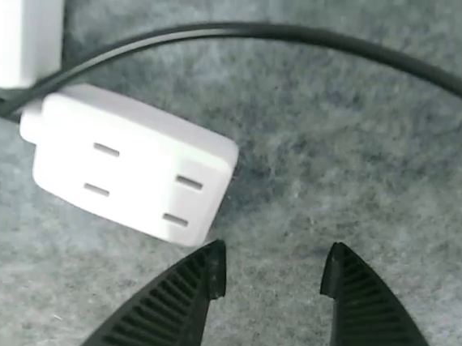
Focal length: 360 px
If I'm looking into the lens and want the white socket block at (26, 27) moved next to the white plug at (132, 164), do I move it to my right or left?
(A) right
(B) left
B
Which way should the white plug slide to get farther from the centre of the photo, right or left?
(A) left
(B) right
A
